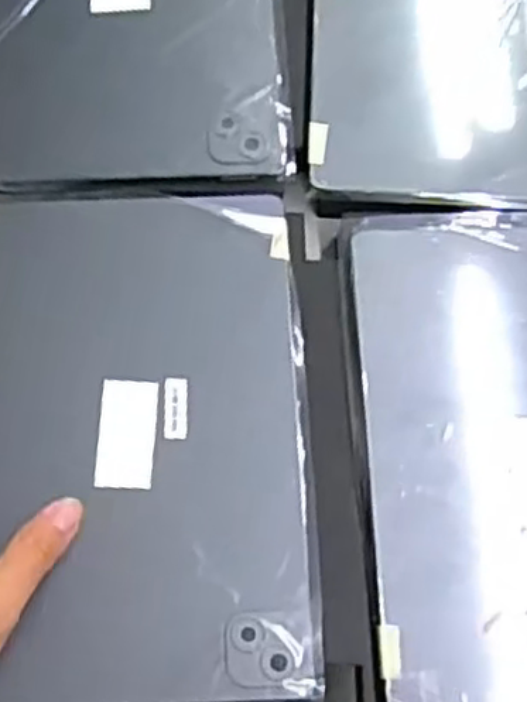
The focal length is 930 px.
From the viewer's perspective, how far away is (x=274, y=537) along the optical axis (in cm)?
43.0

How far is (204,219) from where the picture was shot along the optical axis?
1.599 ft

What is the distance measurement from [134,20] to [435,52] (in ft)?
0.549

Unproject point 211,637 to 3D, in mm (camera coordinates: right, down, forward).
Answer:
(-24, 132, 416)

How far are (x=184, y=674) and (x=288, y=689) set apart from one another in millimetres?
48

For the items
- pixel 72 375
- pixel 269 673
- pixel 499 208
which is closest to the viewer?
pixel 269 673

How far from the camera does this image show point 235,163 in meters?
0.502

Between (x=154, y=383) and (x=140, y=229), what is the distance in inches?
3.33

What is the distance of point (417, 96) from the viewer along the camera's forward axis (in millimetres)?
526

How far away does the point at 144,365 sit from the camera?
1.497ft

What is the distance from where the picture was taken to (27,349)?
17.91 inches

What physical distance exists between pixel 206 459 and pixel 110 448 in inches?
1.83

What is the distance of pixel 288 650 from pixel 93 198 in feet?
0.817

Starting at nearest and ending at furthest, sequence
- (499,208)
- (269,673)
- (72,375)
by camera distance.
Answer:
(269,673)
(72,375)
(499,208)

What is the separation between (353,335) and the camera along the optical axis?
475 mm

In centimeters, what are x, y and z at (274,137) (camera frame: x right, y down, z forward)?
(0.6, -11.3, 50.8)

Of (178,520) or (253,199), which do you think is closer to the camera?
(178,520)

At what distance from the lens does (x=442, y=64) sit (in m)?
0.535

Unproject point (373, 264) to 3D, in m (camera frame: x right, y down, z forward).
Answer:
(0.056, -0.044, 0.488)

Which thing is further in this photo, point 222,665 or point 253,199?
point 253,199

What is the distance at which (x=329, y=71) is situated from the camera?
0.526 m

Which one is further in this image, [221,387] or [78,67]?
[78,67]

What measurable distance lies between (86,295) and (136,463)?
0.300 feet
